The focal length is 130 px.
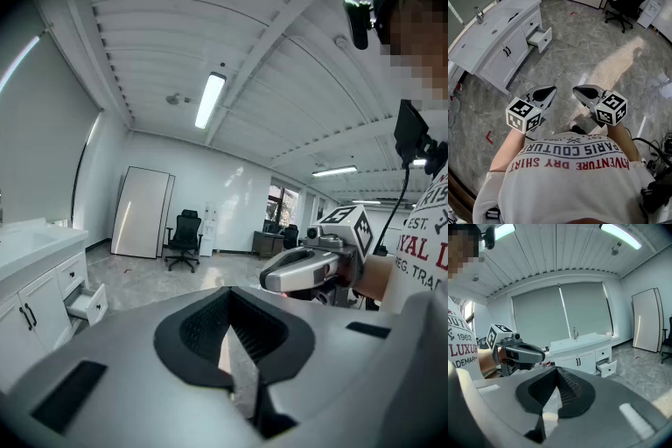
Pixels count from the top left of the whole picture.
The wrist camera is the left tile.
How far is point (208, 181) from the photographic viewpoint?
330.9 centimetres

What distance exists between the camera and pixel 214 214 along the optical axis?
10.881 ft

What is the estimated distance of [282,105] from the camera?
61.93 inches

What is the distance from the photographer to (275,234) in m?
3.758

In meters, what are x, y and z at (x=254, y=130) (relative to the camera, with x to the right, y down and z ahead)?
(0.639, -2.040, 2.449)

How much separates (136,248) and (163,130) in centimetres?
286.2

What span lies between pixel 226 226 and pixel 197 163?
181.2cm

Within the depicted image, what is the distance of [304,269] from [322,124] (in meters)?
2.912

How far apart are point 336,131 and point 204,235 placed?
3581mm

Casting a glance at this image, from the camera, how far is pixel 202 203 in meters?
3.278

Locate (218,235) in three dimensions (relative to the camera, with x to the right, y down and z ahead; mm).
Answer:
(-154, 318, 3517)

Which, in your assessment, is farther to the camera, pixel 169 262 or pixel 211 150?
pixel 211 150

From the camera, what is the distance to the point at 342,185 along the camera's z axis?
3757 mm

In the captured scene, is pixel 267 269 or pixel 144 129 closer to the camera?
pixel 267 269

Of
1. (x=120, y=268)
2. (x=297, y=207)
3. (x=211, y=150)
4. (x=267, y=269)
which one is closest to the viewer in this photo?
(x=267, y=269)

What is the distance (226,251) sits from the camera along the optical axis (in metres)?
3.699

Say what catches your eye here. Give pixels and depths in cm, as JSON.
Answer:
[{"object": "chair", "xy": [182, 238], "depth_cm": 270.1}]

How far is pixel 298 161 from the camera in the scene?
3246 millimetres
